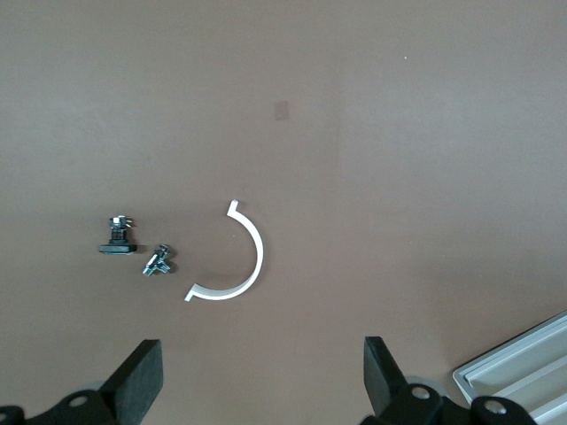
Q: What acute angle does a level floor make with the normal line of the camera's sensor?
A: 81°
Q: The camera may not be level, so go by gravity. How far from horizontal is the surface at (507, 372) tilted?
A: 64°
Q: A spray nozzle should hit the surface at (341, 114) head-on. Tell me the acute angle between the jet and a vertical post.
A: 0°
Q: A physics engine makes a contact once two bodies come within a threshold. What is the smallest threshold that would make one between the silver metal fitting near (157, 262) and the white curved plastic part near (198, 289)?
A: 4.8 centimeters
